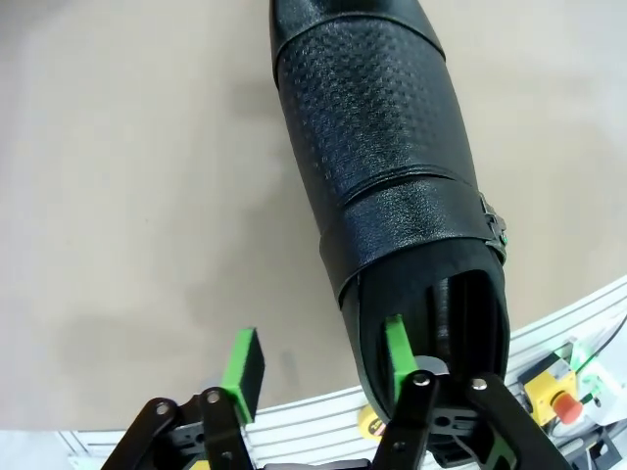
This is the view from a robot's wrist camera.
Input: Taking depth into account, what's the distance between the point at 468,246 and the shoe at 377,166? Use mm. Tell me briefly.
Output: The real-world distance between the point at 468,246 and the shoe at 377,166 is approximately 42 millimeters.
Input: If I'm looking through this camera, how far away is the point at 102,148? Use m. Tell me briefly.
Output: Measured from the camera, the point at 102,148 is 0.171 meters away.
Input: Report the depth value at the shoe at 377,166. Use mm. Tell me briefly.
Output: Seen from the camera, the shoe at 377,166 lies at a depth of 122 millimeters.
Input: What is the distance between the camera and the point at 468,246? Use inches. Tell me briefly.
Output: Looking through the camera, the point at 468,246 is about 4.4 inches away.
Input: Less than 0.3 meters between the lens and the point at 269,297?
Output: Yes.
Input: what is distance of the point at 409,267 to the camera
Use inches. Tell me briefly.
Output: From the viewpoint of this photo, the point at 409,267 is 4.4 inches away.
